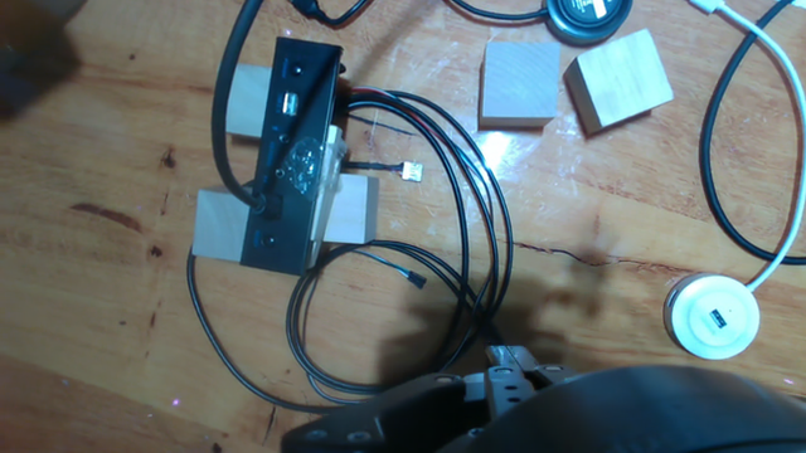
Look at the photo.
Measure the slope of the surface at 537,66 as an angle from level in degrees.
2

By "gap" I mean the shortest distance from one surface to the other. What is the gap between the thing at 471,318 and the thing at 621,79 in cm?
7.1

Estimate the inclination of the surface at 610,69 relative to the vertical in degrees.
88

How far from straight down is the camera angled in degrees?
7

